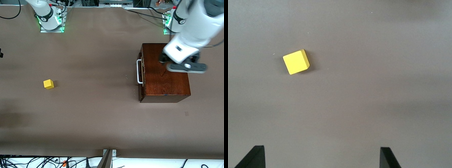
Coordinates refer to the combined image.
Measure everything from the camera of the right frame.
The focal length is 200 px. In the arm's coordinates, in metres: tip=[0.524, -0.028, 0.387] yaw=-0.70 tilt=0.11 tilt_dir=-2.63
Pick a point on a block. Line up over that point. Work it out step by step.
Block: pixel (295, 61)
Spot straight below the gripper: (337, 71)
Offset right in the picture ≈ -0.102 m
Offset up in the picture ≈ 0.034 m
Picture right, in the arm's axes = (cos(yaw), sin(yaw)) = (cos(-0.70), sin(-0.70)) = (0.765, -0.644)
Picture up, in the arm's axes = (-sin(yaw), cos(yaw)) = (0.644, 0.765)
Move = offset right × picture right + offset up × picture up = -0.102 × (0.765, -0.644) + 0.034 × (0.644, 0.765) = (-0.056, 0.092) m
Goal = tip + move = (0.524, -0.028) + (-0.056, 0.092) = (0.468, 0.064) m
Length of the move = √((-0.056)² + 0.092²) = 0.108 m
Lined up before moving (within 0.02 m)? 0.108 ≥ 0.02, so no
